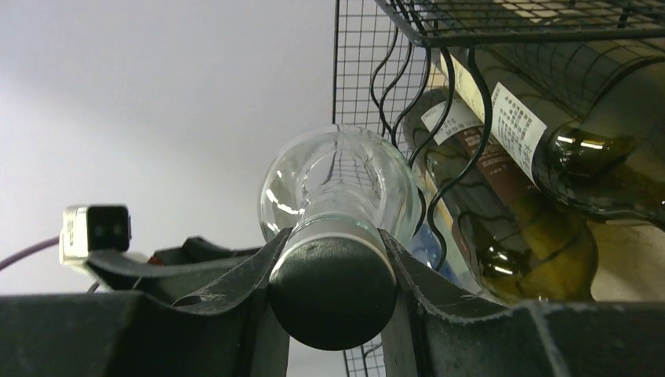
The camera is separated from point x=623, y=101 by five inches.
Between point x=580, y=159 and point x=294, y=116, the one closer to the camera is point x=580, y=159.
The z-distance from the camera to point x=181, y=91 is twenty inches.
